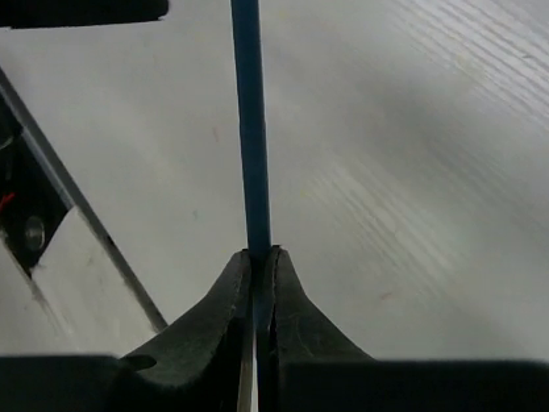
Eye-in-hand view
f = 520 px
What's farther from the viewpoint: the blue stick located at (244, 71) or pixel (136, 183)? Answer in a sentence.

In terms of distance to the camera, between the blue stick located at (244, 71) and pixel (136, 183) the larger belongs to pixel (136, 183).

How much extra distance from the camera does pixel (303, 145) have compared with pixel (258, 244), in centimetres? Answer in a sentence.

In this image, pixel (303, 145) is behind pixel (258, 244) by roughly 17 cm.

Work out how far pixel (24, 273) is from the camera's viewpoint. Report lengths in centimetres. Answer in a sentence.

From the lens, pixel (24, 273) is about 47 cm away.

I need the actual distance from the blue stick located at (244, 71) to pixel (545, 30), not the on-screen one. Report lengths in centimetres. Answer in a sentence.

The distance separating the blue stick located at (244, 71) and pixel (545, 30) is roughly 19 cm.

Quick one: pixel (311, 26) nearer the lens than pixel (461, 83)? (Y/N)

N.

Is pixel (545, 30) nearer than 55 cm to the camera or not? (Y/N)

Y.

How far are pixel (303, 145) and pixel (258, 244) from each other, in centimetres? Answer in a sentence.

The actual distance between pixel (303, 145) and pixel (258, 244) is close to 17 cm.

